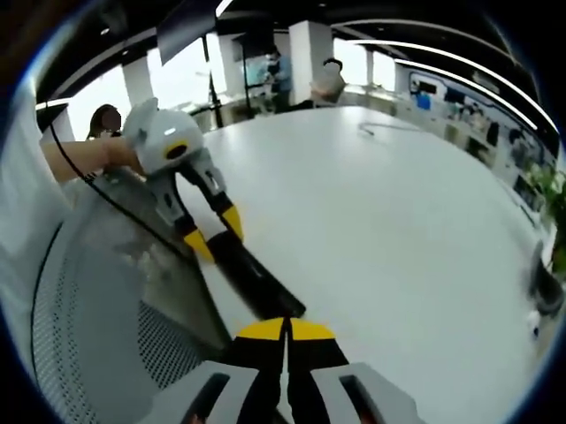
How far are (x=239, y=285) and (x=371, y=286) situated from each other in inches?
5.92

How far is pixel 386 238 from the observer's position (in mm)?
237

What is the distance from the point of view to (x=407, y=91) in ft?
9.182

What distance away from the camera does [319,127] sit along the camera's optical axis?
1.947ft

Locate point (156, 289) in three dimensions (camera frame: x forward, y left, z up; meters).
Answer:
(0.186, 0.162, -0.079)

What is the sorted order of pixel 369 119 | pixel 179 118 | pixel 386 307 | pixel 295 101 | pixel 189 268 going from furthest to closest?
pixel 295 101, pixel 369 119, pixel 189 268, pixel 386 307, pixel 179 118

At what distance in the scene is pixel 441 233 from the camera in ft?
0.753

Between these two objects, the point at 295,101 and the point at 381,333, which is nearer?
the point at 381,333

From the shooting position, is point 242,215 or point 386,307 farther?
point 242,215

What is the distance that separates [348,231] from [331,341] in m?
0.194

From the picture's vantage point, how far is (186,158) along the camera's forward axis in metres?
0.190

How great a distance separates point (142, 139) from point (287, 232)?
21.2 cm

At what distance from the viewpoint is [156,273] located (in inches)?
7.86

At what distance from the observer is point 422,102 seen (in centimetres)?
170.2

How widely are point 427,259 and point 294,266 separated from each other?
7.44 inches

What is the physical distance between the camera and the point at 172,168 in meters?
0.189

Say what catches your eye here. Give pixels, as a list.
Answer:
- cable [384, 126]
- mesh chair [97, 300]

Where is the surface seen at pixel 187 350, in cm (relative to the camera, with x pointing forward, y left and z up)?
(14.9, 10.5, -13.3)
